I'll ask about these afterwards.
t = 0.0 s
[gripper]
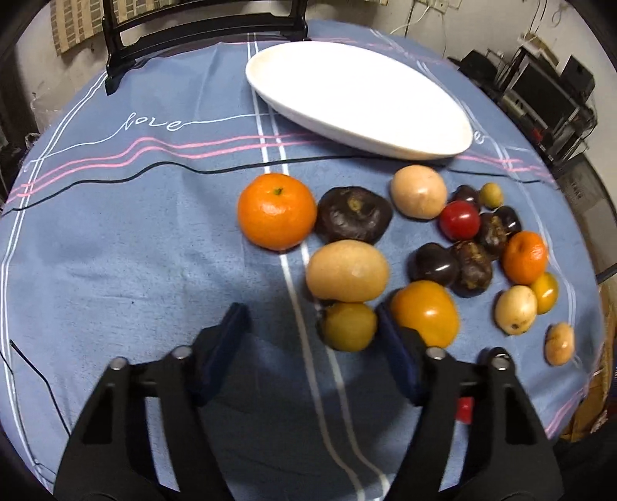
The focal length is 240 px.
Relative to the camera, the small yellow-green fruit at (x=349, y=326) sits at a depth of 10.7 centimetres.
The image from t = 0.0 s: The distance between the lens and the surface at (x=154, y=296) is 11.4 centimetres.
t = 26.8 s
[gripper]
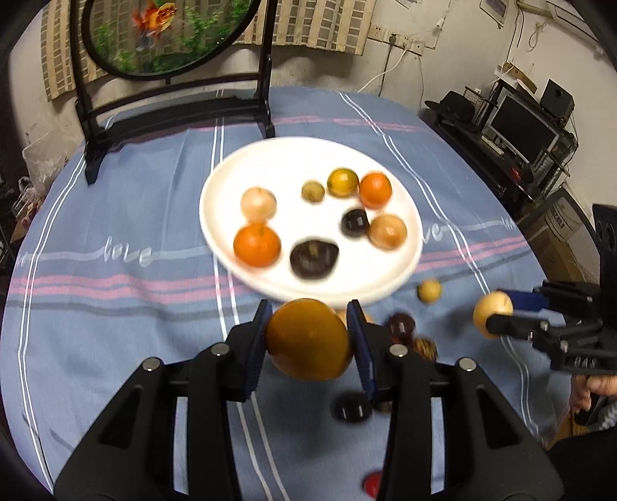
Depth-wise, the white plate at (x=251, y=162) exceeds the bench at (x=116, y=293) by 11.8 centimetres.
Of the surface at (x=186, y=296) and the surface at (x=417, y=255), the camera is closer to the surface at (x=186, y=296).
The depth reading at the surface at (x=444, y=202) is 33.7 centimetres.
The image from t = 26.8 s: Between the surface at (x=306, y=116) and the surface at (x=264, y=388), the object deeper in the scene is the surface at (x=306, y=116).
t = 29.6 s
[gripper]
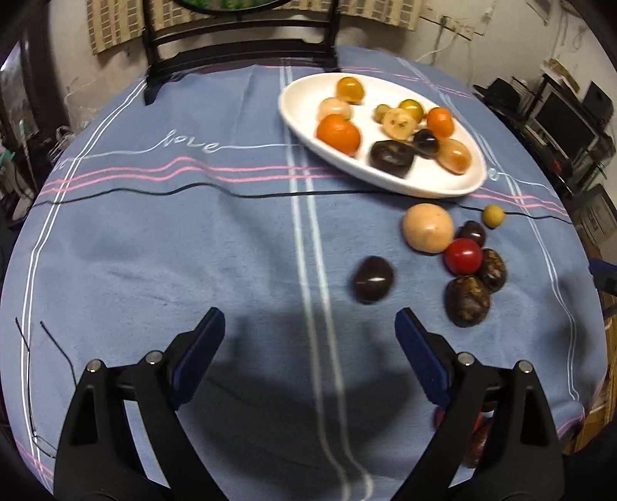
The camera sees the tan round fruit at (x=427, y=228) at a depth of 16.6 centimetres.
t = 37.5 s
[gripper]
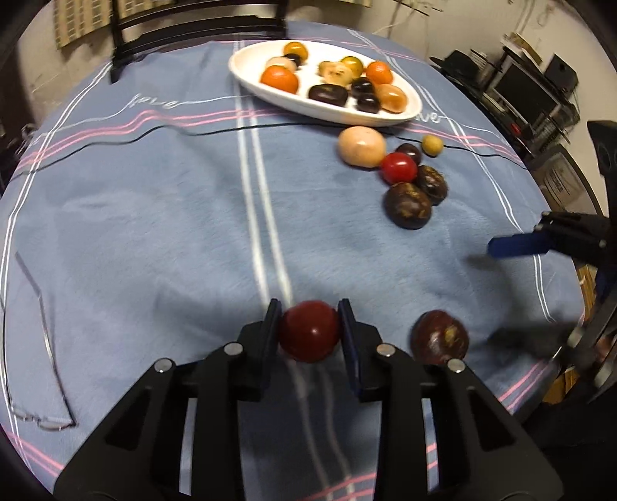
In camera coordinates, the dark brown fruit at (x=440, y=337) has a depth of 12.6 centimetres.
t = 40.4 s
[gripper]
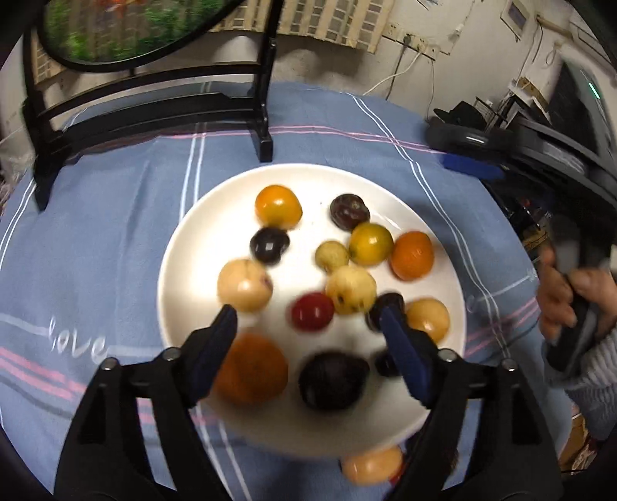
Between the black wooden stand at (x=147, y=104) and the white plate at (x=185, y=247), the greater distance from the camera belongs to the black wooden stand.
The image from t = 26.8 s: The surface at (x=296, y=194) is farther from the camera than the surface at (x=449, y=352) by 9.6 centimetres.
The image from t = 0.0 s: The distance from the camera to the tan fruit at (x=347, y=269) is 10.9 centimetres.
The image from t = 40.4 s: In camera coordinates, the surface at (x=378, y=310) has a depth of 17.1 centimetres.
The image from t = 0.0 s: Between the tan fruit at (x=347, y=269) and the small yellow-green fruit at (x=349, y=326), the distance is 2.7 centimetres.
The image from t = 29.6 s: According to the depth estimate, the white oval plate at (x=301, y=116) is 24.2 centimetres from the camera.
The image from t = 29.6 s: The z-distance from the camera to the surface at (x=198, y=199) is 17.9 centimetres.
